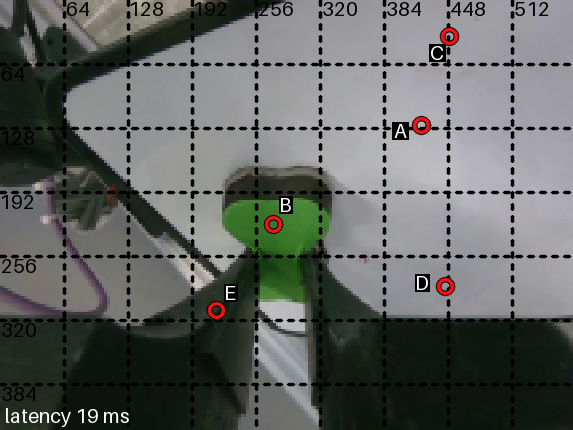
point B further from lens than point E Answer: yes
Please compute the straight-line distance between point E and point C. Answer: approx. 9.5 centimeters
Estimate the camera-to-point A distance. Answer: approx. 11.5 centimeters
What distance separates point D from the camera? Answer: approx. 18.2 centimeters
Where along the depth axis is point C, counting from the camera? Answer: approx. 9.5 centimeters
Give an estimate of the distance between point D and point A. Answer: approx. 10.1 centimeters
